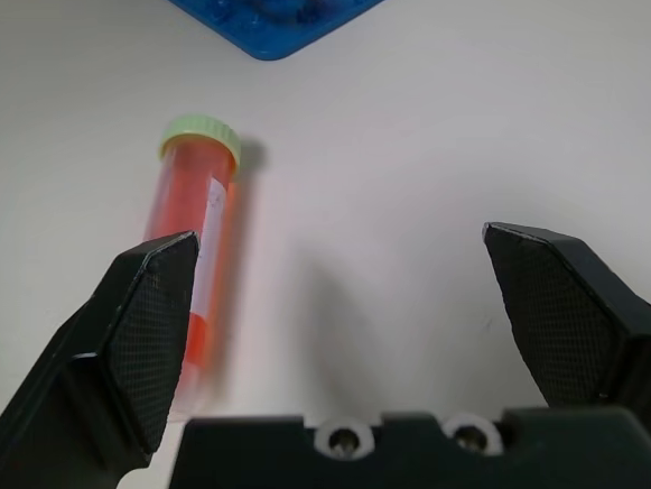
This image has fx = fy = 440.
range to pixel (x=278, y=372): 150 millimeters.
camera depth of pixel (x=263, y=320): 161 millimeters.
more remote of pixel (x=139, y=384) and pixel (x=242, y=242): Pixel (x=242, y=242).
nearer to lens (pixel (x=362, y=20) / pixel (x=617, y=310)): Pixel (x=617, y=310).
measured depth of pixel (x=317, y=239): 179 millimeters.
distance between pixel (x=139, y=384) and pixel (x=362, y=20): 254 millimeters.
